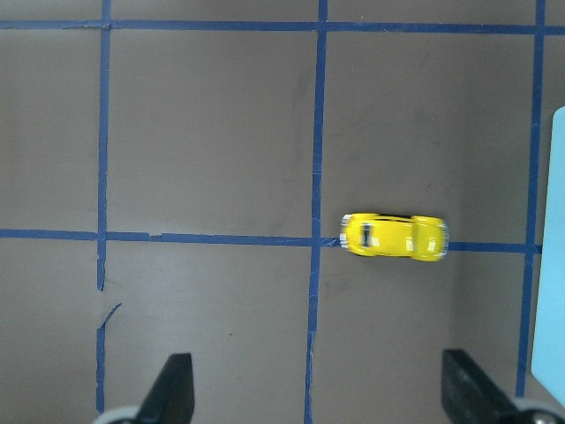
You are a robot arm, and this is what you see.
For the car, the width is 4 centimeters.
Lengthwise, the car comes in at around 12 centimeters.
